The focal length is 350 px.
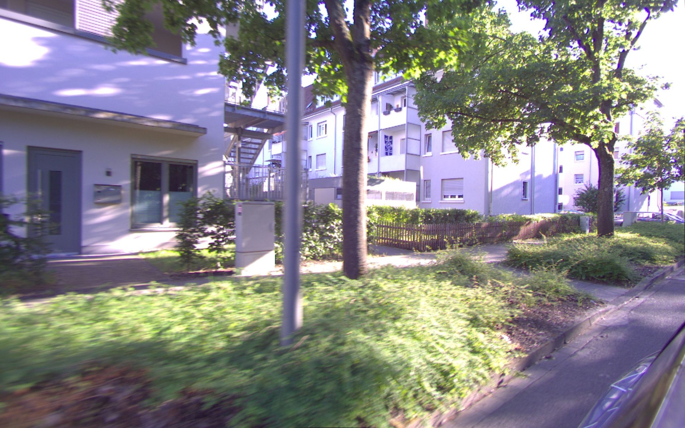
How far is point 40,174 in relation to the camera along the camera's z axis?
8.25 meters

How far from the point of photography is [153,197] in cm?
988

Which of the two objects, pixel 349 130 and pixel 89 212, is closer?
pixel 349 130

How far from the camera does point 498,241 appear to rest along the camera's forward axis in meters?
14.3

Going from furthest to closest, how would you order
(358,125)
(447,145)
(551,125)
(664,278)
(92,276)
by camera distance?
(447,145), (551,125), (664,278), (92,276), (358,125)

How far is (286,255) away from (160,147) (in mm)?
4593

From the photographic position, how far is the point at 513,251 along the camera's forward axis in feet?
30.2

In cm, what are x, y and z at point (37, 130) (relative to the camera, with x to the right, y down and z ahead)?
(-691, -176, 815)

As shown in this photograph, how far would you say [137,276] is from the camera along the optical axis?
657 cm

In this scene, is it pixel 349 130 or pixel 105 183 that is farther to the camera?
pixel 105 183

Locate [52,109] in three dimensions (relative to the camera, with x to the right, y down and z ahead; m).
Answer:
(-6.26, -2.12, 7.78)

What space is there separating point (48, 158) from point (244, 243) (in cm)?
547

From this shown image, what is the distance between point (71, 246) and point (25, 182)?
1.69 m

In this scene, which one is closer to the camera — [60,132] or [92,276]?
[92,276]

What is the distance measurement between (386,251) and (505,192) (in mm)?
14797

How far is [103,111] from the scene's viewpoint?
27.4ft

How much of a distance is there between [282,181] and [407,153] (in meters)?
12.4

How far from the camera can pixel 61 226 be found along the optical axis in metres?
8.57

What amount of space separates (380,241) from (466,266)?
571 cm

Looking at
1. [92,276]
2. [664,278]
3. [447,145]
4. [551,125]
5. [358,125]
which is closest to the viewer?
[358,125]

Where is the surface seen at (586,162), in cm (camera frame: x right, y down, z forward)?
(2996, -552, 4266)

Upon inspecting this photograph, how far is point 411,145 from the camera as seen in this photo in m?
24.1

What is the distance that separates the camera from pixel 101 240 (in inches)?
354
